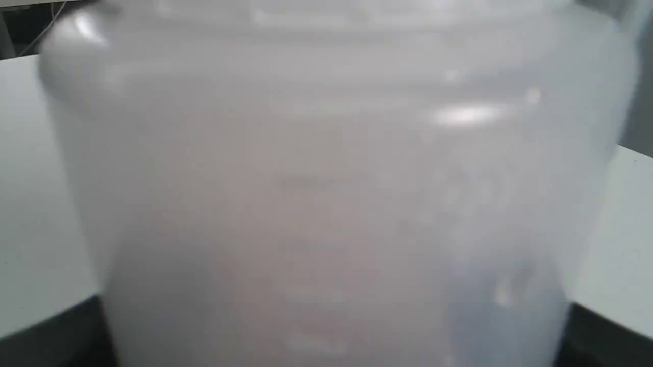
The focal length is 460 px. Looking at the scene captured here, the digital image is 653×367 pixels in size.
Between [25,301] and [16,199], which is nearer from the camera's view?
[25,301]

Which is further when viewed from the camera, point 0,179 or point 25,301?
point 0,179

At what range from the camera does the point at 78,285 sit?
214mm

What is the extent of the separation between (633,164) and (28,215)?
1.345 feet

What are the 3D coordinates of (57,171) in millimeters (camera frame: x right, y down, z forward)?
(-179, -1, 304)

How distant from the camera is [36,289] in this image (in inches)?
8.30

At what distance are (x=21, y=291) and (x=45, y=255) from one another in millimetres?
26

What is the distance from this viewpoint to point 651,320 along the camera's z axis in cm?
20.9

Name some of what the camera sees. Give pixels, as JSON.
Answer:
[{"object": "bottle", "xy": [326, 179]}]

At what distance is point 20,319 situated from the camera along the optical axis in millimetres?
195

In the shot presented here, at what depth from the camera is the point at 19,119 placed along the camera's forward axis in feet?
1.23

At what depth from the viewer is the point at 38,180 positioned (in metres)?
0.29

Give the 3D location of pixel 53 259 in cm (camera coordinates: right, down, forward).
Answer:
(-13.7, 4.4, 22.9)

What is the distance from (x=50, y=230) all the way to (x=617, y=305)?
0.29 m

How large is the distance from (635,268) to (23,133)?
417mm

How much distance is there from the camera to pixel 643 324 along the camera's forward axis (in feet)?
0.68

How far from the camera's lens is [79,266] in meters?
0.23
